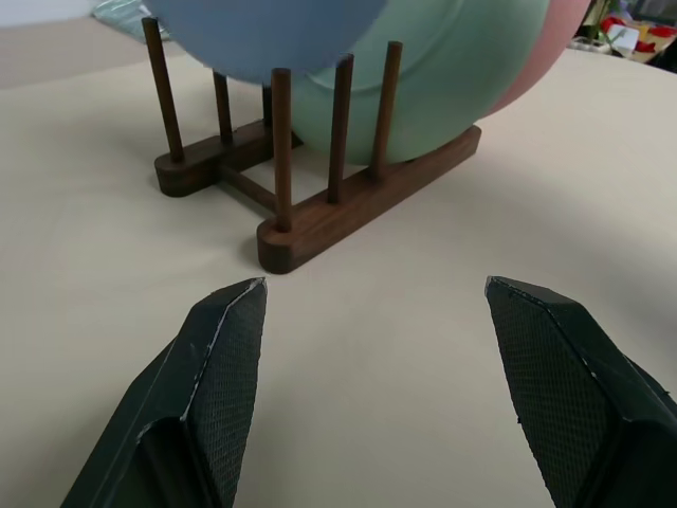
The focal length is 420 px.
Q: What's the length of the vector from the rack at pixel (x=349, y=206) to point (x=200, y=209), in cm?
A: 9.4 centimetres
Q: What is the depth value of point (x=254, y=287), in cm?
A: 9.5 centimetres
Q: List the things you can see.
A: A wooden rack, blue, green and pink dishes, a pale table, two dark gripper jaws, some clear plastic, and some red and green items in the background.
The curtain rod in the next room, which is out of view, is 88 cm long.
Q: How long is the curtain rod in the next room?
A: The curtain rod is 88 cm long.
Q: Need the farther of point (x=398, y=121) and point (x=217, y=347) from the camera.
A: point (x=398, y=121)
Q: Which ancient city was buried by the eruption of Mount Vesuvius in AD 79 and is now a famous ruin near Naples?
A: Pompeii was buried by that eruption.
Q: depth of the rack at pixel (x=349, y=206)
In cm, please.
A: 23.2 centimetres
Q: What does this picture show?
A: A gripper with two dark jaws faces a dark wooden rack holding blue, green and pink plates on a pale tabletop.
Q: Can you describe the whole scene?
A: A dark wooden rack with upright pegs stands on a pale table, holding blue, green and pink dishes. Two dark gripper jaws with textured inner faces reach in from the bottom of the view. Some clear plastic and a few red and green items are partly visible in the background.
